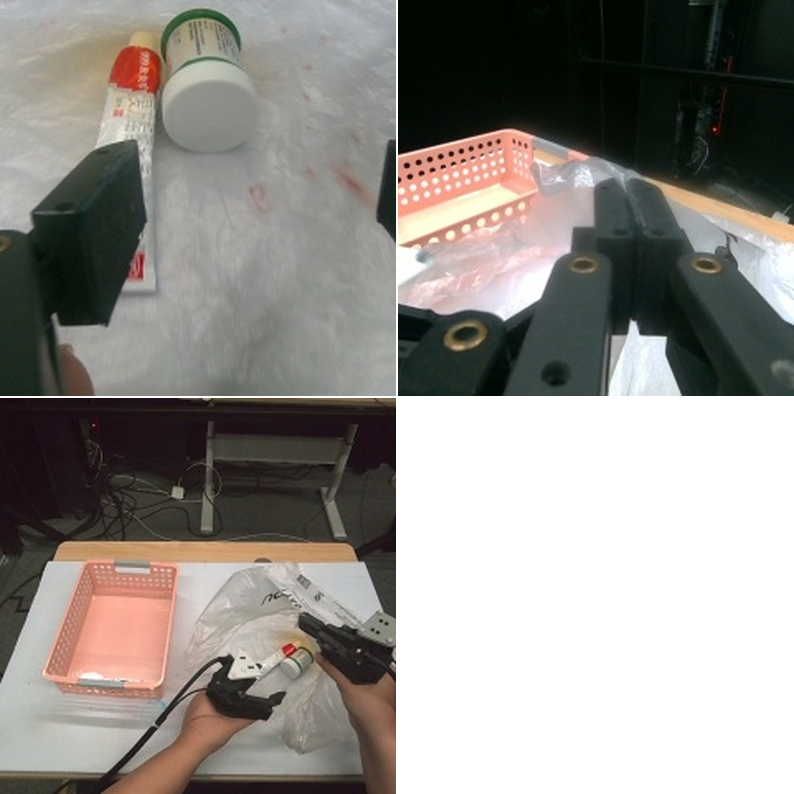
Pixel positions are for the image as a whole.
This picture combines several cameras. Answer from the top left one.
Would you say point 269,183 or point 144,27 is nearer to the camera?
point 269,183

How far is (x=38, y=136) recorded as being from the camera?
0.174 metres

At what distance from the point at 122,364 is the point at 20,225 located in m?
0.064

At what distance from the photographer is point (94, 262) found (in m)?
0.079

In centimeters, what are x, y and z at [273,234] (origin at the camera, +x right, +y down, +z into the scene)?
(3.0, 1.4, 15.1)

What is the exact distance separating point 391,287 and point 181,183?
9.3 centimetres

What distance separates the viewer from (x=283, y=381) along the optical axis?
119 mm

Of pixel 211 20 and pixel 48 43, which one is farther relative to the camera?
pixel 48 43

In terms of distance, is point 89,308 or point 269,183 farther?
point 269,183

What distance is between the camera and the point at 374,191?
0.542ft

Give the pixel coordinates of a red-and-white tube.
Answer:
[133,131]

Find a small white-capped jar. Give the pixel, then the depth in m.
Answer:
(209, 101), 0.152 m

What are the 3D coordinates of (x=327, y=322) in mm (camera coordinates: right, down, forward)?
(46, 44, 131)

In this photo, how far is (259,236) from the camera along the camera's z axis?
150 mm

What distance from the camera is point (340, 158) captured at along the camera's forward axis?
176 millimetres

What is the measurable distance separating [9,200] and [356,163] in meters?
0.148

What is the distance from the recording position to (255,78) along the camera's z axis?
0.208 metres

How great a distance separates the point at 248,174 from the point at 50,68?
116mm

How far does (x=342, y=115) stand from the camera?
0.636 ft
